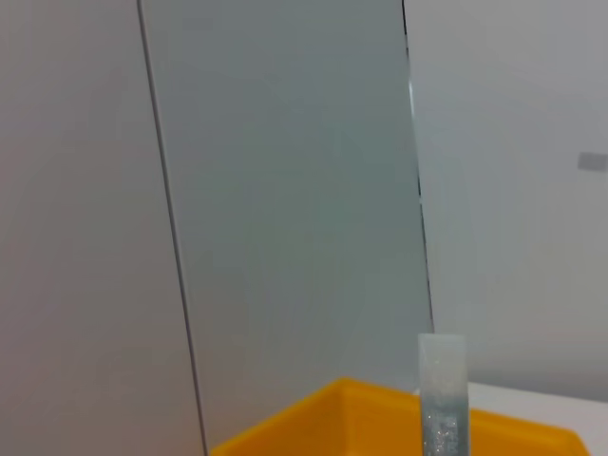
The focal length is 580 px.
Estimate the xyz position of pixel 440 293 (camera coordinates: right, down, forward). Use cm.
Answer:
(18.9, 8.3, 77.1)

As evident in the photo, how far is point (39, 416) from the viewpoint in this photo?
1.151 feet

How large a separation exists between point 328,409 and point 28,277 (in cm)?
24.0

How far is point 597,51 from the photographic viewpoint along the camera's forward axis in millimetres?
639

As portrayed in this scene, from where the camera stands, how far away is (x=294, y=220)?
54.6 centimetres

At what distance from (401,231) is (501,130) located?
169mm

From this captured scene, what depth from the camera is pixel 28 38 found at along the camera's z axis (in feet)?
1.15

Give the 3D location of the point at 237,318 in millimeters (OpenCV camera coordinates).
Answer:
(-51, 74, 482)

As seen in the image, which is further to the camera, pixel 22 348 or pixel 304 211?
pixel 304 211

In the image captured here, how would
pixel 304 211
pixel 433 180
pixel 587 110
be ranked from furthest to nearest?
pixel 433 180 > pixel 587 110 > pixel 304 211

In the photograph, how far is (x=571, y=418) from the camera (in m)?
0.62

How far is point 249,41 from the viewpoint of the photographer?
0.50 m

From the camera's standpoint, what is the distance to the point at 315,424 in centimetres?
44.1

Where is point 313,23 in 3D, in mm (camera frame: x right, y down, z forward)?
(16, -205, 575)

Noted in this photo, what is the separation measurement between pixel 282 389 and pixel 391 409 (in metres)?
0.12

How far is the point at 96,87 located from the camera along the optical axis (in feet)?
1.26

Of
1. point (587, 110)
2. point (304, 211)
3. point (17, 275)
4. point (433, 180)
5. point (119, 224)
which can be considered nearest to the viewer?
point (17, 275)

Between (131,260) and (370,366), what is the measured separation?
34.2 centimetres

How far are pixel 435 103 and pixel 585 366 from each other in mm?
368

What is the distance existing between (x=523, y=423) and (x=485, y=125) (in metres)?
0.42

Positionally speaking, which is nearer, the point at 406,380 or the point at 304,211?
the point at 304,211

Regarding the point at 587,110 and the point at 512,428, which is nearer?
the point at 512,428

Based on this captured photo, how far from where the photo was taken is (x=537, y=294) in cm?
71.4
